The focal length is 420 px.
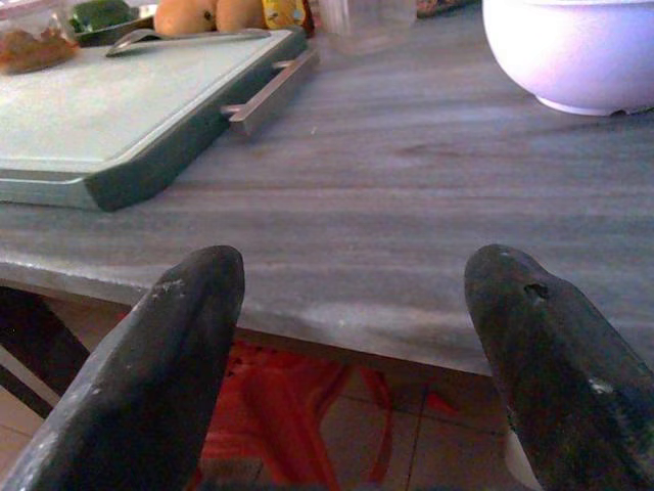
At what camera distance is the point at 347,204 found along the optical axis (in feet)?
0.60

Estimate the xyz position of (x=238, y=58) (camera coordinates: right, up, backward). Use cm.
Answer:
(-7.3, 15.1, -33.2)

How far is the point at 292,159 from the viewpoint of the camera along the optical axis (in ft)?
0.74

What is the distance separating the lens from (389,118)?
9.71 inches

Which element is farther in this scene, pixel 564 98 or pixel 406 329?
pixel 564 98

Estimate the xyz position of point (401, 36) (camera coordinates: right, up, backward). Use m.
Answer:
(0.066, 0.192, -0.378)

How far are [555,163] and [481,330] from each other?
4.91 inches

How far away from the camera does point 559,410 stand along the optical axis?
6.4cm

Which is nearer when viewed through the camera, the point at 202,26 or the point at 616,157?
the point at 616,157

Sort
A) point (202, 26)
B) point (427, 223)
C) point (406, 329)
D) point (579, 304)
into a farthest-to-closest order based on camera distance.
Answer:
point (202, 26), point (427, 223), point (406, 329), point (579, 304)

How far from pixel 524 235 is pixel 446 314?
0.154ft

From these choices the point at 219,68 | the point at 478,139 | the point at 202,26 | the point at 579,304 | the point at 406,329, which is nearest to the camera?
the point at 579,304

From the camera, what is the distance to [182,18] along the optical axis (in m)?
0.46

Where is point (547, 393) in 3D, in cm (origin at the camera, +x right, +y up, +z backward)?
(3.6, -2.4, -6.7)

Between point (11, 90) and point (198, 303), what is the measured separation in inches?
17.85

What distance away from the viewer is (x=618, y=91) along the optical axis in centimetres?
18.7

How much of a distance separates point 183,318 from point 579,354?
0.205ft

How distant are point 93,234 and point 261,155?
9.5 centimetres

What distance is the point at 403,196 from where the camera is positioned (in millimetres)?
182

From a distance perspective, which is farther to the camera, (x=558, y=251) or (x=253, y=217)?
(x=253, y=217)

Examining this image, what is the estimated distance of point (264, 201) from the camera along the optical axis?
0.648ft

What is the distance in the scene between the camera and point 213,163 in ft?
0.78

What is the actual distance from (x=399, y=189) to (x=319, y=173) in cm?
4.4
